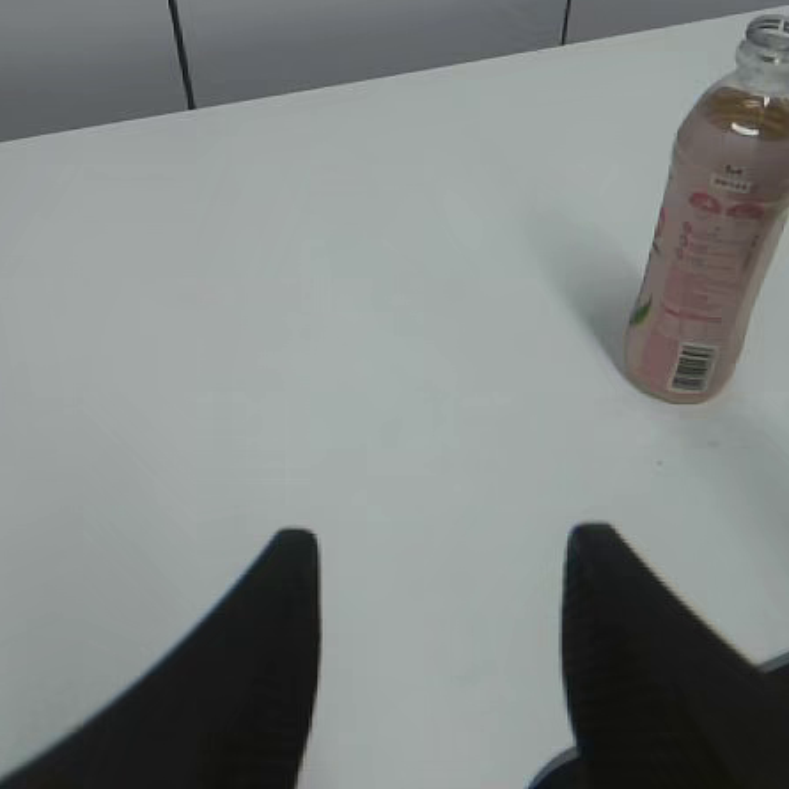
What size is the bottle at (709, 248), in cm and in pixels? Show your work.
Physical size: about 19.8 cm
Edge pixels: (660, 398), (787, 18)
Size in pixels = sqrt((787 - 660)^2 + (398 - 18)^2) = 401 px
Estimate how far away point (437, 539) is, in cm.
41.2
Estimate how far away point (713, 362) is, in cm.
46.0
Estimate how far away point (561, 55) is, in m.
0.779
